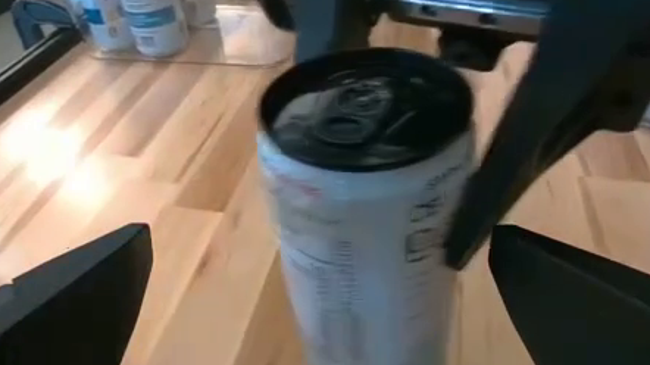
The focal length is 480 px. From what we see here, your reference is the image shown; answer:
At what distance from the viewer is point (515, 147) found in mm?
123

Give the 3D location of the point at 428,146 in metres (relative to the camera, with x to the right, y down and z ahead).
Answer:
(0.021, -0.008, 0.102)

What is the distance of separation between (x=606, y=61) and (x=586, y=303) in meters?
0.064

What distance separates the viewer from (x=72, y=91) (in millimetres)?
443

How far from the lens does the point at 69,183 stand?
1.119ft

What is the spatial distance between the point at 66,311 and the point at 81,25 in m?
0.511

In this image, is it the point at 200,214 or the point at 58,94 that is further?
the point at 58,94

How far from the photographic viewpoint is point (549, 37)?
0.121 metres

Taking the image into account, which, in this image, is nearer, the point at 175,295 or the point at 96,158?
the point at 175,295

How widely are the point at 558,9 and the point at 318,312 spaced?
0.099 m

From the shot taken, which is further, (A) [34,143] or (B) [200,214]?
(A) [34,143]

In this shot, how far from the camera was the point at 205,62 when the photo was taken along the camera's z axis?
0.467m

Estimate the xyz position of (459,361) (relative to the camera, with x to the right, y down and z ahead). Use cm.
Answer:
(6.2, 8.4, 23.3)

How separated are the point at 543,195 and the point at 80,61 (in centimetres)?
46.3

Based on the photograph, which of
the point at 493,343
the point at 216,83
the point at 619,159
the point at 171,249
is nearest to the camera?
the point at 493,343

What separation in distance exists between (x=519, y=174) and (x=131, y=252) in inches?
3.69

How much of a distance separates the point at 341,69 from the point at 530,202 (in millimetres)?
225

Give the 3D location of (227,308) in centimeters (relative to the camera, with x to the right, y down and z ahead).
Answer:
(-5.4, 6.8, 25.8)

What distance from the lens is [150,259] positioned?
108 mm

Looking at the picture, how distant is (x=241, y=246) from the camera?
29.0 cm

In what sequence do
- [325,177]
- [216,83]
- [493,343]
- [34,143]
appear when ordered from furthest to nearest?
[216,83] > [34,143] > [493,343] > [325,177]

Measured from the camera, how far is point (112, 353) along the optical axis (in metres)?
0.087

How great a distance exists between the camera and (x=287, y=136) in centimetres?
10.7
